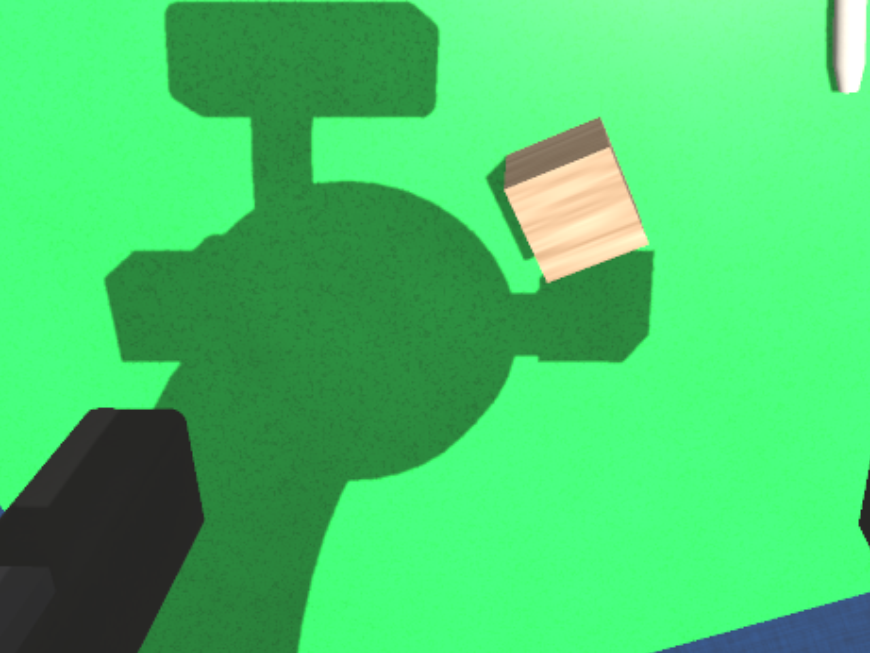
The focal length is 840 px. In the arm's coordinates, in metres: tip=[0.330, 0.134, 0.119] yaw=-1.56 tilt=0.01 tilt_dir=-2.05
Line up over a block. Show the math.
Block: at (572, 200)
Spot straight below the gripper: (528, 194)
Offset right in the picture ≈ 0.011 m
Offset up in the picture ≈ -0.001 m
Picture right, in the arm's axes = (cos(yaw), sin(yaw)) = (cos(-1.56), sin(-1.56)) = (0.011, -1.000)
Picture up, in the arm's axes = (-sin(yaw), cos(yaw)) = (1.000, 0.011)
Move = offset right * picture right + offset up * picture up = 0.011 * (0.011, -1.000) + (-0.001) * (1.000, 0.011) = (-0.001, -0.011) m
Goal = tip + move = (0.330, 0.134) + (-0.001, -0.011) = (0.329, 0.123) m
Length of the move = sqrt((-0.001)^2 + (-0.011)^2) = 0.011 m
Lined up before moving (within 0.02 m)? 0.011 < 0.02, so yes
